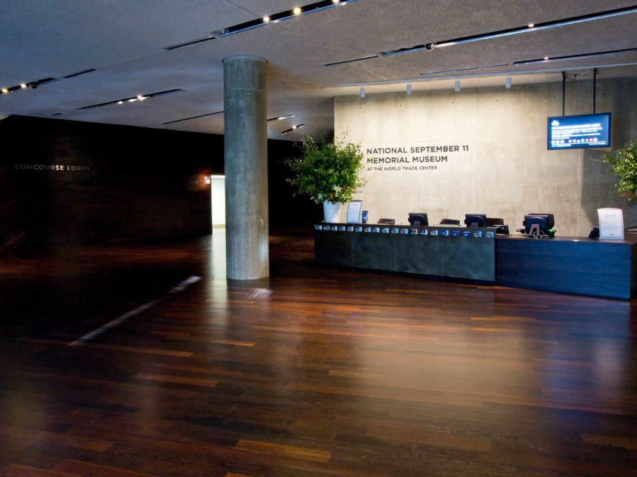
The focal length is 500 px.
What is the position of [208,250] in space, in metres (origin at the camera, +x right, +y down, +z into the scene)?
(-2.79, 0.31, 12.72)

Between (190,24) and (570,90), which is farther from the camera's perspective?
(570,90)

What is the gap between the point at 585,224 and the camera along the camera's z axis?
9945 mm

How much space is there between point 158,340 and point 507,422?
10.6 ft

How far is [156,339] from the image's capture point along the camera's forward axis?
15.9ft

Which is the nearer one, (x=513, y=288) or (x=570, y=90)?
(x=513, y=288)

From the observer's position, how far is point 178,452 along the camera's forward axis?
269cm

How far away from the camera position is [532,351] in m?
4.39

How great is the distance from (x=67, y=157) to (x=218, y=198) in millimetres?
7074

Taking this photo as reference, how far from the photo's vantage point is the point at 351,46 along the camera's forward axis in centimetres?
758

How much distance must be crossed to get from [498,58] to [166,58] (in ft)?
17.6

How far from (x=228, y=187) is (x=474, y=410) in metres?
5.97

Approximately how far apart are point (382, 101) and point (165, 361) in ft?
28.0

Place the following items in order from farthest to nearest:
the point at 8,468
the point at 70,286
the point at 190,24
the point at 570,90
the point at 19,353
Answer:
the point at 570,90
the point at 70,286
the point at 190,24
the point at 19,353
the point at 8,468

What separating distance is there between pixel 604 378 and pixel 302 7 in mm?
5018

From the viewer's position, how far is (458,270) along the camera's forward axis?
311 inches

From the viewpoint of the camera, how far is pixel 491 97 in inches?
410

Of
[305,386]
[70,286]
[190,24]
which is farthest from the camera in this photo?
[70,286]

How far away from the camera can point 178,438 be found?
284cm

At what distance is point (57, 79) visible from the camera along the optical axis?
945cm

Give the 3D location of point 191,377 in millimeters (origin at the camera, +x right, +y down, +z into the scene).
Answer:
(-964, 1056, 3832)

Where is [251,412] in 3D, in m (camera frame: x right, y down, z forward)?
(-0.43, 1.10, 3.19)

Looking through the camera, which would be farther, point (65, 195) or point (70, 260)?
point (65, 195)
